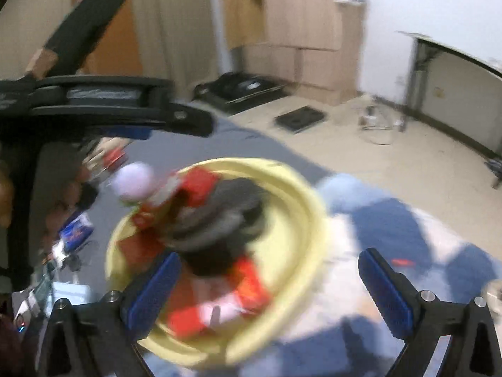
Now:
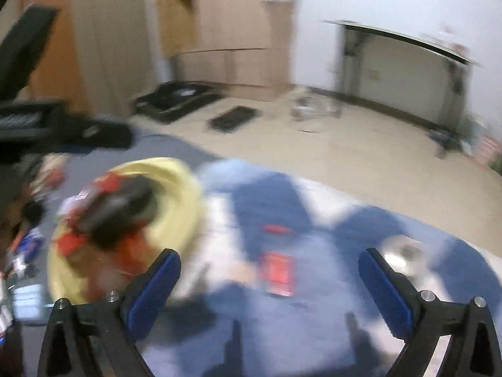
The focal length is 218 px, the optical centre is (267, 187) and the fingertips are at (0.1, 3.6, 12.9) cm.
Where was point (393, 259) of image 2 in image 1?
[490, 300]
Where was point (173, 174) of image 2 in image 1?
[290, 185]
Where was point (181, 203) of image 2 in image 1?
[296, 219]
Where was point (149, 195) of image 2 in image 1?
[259, 205]
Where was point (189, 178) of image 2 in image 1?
[310, 194]
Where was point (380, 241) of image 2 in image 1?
[483, 282]
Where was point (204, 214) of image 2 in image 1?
[328, 237]
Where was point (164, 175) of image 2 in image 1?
[277, 185]
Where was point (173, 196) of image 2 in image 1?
[284, 209]
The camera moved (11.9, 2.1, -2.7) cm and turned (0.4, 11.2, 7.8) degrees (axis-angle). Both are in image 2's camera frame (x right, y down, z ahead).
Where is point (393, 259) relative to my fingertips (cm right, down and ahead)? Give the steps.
Same point in image 1: (490, 300)
Lens distortion: too large to triangulate
Depth by eye ~ 21.0 cm
Right of the camera ~ 14.5 cm
Down from the camera ~ 8.2 cm
Offset = (right, down, depth) - fingertips = (14.5, 8.2, 21.0) - (0.1, 3.6, 12.9) = (14.4, 4.6, 8.1) cm
Between the fingers? no
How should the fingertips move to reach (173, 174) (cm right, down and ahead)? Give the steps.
Same point in image 1: (290, 185)
Lens distortion: too large to triangulate
Depth by eye ~ 30.8 cm
Right of the camera ~ -14.3 cm
Down from the camera ~ -2.1 cm
Offset = (right, down, depth) - fingertips = (-14.3, -2.1, 30.8) - (0.1, 3.6, 12.9) = (-14.4, -5.7, 17.9) cm
Between the fingers? no
